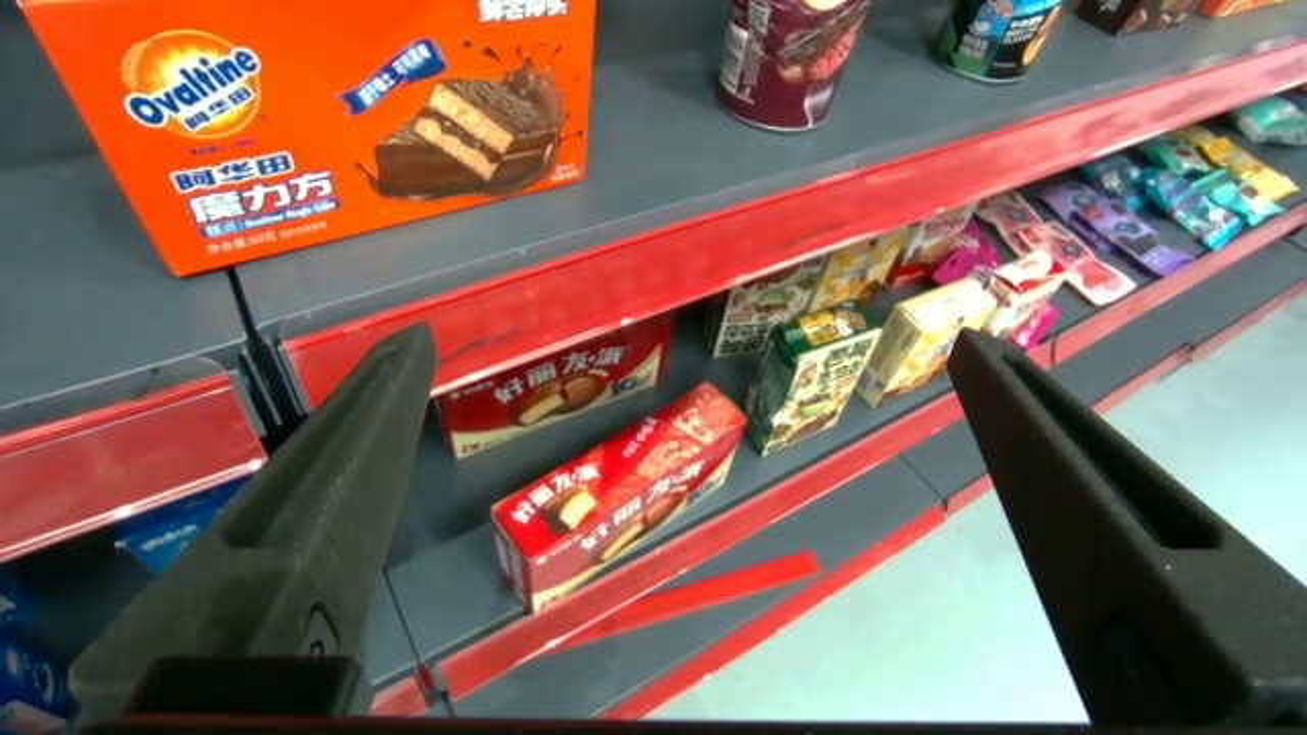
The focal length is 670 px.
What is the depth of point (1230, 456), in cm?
159.2
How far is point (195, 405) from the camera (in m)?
0.228
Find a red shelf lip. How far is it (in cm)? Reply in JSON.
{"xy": [103, 466], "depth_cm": 22.1}
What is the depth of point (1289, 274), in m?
1.491
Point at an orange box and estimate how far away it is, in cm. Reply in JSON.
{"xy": [307, 123], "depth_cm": 23.2}
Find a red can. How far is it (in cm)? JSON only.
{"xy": [791, 37], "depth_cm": 32.3}
